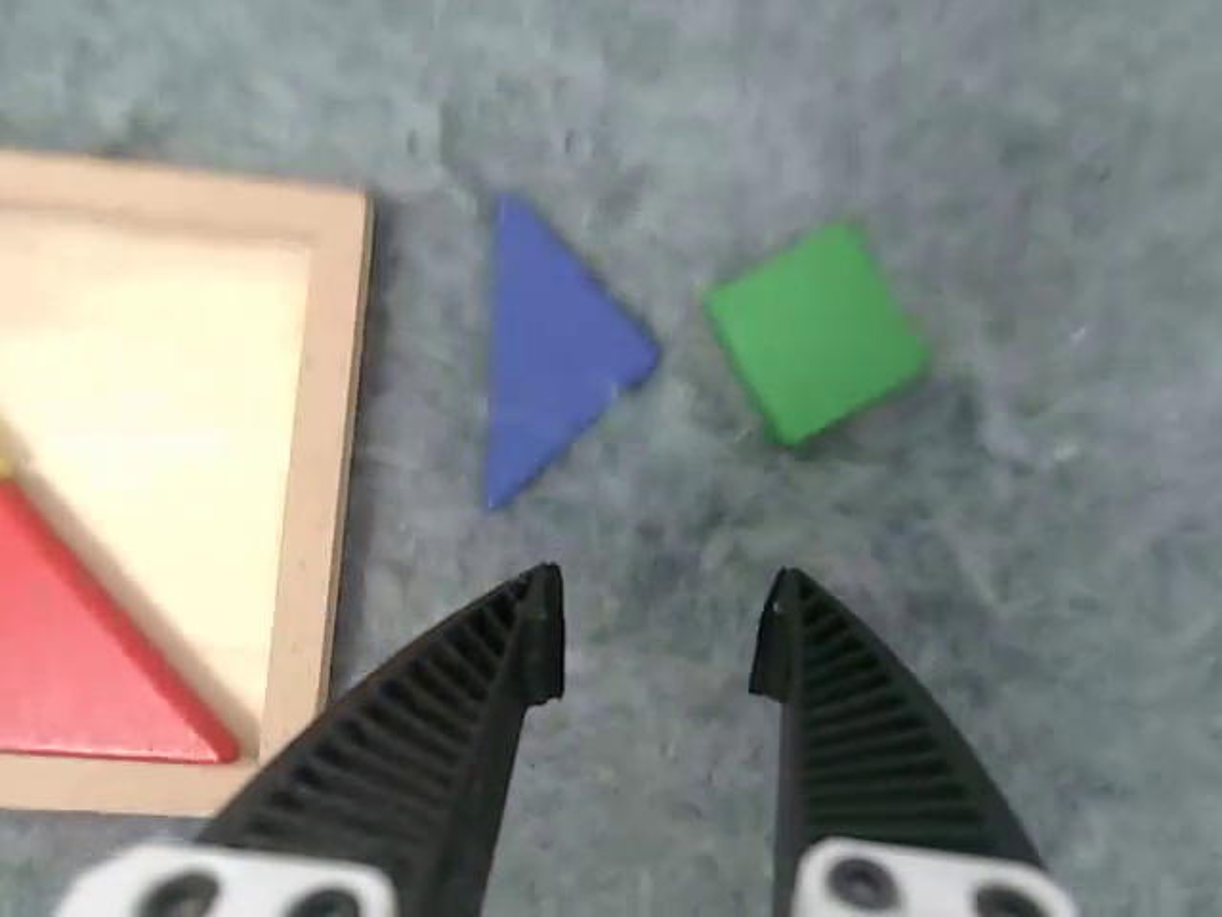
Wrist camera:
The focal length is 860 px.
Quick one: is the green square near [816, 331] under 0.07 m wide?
yes

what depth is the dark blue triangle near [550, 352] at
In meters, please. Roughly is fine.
0.18 m

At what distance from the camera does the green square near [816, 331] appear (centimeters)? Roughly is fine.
18 cm

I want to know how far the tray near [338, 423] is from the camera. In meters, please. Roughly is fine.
0.17 m

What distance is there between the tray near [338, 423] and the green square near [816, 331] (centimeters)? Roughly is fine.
10 cm

